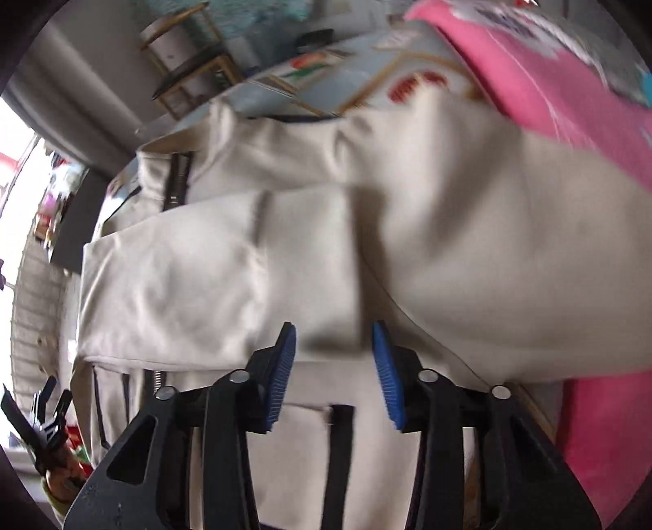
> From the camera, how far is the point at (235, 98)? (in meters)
Roughly 0.322 m.
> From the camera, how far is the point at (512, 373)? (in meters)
Roughly 0.109 m.
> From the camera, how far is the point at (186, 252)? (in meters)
Roughly 0.172 m.
